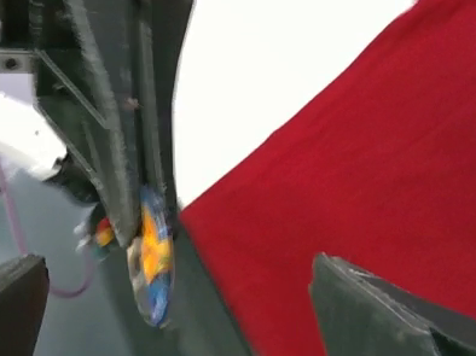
Q1. Estimate how much forward motion is left before the fingertips draw level with the red cloth located at (422,169).
A: 110 millimeters
B: 57 millimeters
C: 212 millimeters
A1. C

Q2. how far left-right is the red cloth located at (422,169) relative to the hand
A: 227 millimeters left
B: 227 millimeters right
A2. B

